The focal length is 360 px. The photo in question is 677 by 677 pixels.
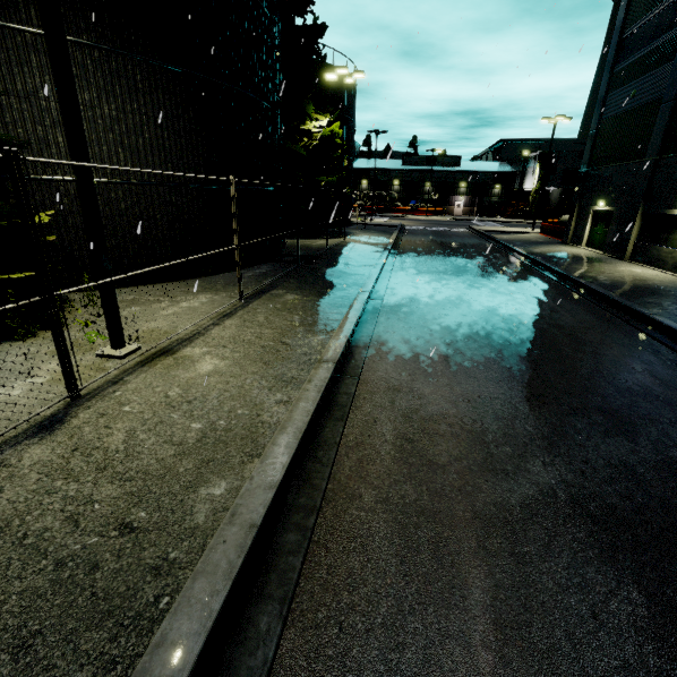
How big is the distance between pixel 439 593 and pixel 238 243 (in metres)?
8.66

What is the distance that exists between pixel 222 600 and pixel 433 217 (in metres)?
61.6

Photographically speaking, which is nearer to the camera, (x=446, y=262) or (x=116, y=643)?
(x=116, y=643)

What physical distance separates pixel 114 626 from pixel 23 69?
11476 millimetres

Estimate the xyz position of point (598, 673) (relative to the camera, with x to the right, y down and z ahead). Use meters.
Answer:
(1.75, 2.24, 2.43)

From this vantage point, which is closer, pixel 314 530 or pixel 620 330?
pixel 314 530

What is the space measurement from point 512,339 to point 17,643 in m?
8.68

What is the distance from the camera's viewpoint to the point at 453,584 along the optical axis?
2.97m

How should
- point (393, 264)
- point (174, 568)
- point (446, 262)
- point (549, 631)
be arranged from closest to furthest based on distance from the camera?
1. point (549, 631)
2. point (174, 568)
3. point (393, 264)
4. point (446, 262)

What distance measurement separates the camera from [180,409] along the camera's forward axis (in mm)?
5350

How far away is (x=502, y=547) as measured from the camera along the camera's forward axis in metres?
3.29

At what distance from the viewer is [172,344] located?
709 cm

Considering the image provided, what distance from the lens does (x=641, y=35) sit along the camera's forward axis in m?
20.3

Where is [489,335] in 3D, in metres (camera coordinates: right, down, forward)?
(3.53, -0.08, 8.39)

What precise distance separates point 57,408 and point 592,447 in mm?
7114

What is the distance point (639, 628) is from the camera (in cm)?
269

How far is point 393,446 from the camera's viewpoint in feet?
15.0

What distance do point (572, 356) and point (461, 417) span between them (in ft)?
12.6

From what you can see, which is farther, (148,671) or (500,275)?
(500,275)

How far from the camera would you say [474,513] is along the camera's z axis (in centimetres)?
364

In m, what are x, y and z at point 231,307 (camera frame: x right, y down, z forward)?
(-2.77, -0.82, 9.43)

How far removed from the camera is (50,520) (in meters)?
3.61

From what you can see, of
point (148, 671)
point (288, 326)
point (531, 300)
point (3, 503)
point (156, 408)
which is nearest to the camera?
point (148, 671)
